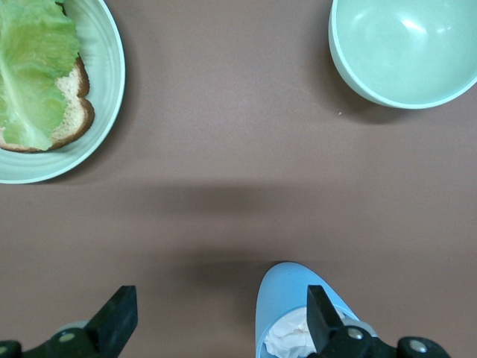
The mint-green bowl @ 405,54 lies roughly 25.9 cm from the fingertips.
To bring the tool in line with the plate @ 101,52, nudge it left.
To point right at the plate @ 101,52, the image-frame shift for the gripper is up.
Only counting the approach direction, the plate @ 101,52 is forward of the fingertip plane by 11.2 cm.
